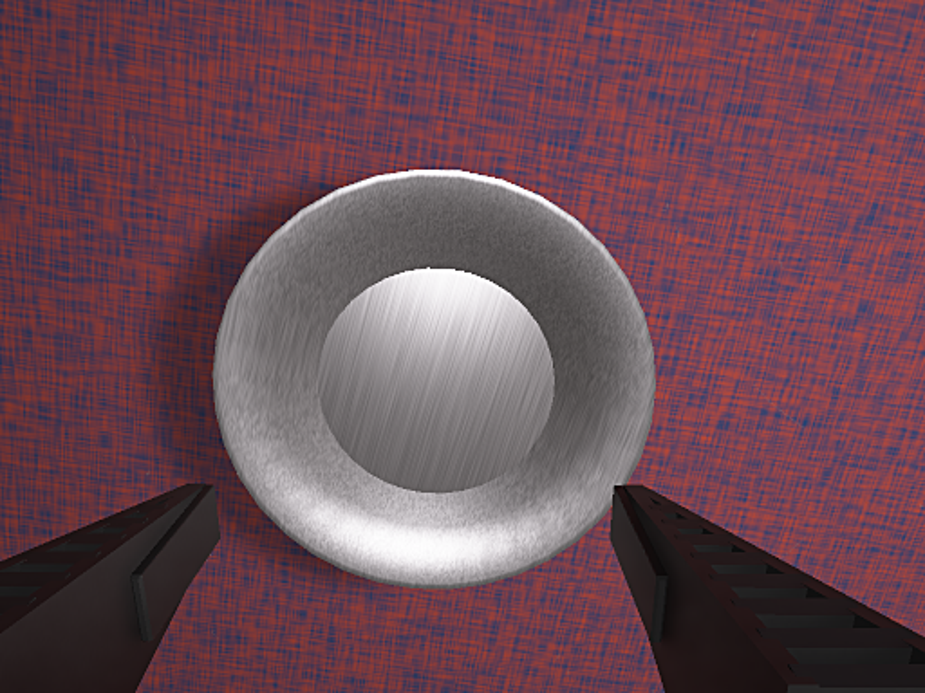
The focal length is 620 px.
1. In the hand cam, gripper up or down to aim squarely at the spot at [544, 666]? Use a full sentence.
To be aimed dead at the spot at [544, 666], I should move in my camera view down.
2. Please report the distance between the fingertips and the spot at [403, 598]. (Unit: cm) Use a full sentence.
The spot at [403, 598] is located 21.5 cm from the end effector's fingertips.
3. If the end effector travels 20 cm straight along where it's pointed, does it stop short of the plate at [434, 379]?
No
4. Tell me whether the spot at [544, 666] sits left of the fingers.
No
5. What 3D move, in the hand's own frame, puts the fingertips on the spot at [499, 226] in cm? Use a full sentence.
In the end effector's own frame, reaching the spot at [499, 226] takes a move of 2.4 cm right, 4.3 cm up and 14.9 cm forward.
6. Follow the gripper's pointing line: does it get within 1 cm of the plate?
No
